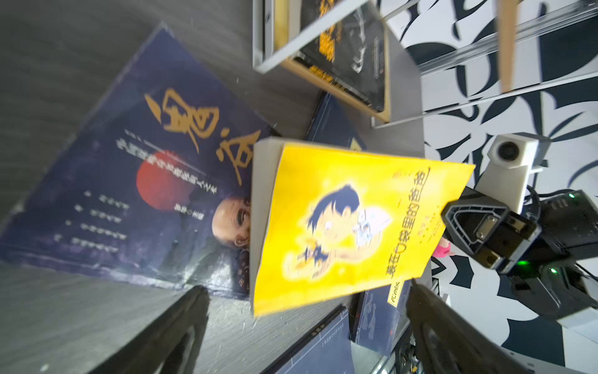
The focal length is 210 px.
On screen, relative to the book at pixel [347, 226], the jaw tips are lower.
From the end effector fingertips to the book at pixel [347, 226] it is 9 centimeters.
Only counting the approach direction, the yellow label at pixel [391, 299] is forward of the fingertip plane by 19 centimeters.
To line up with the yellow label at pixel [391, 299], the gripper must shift right.
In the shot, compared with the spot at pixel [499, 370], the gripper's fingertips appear higher.
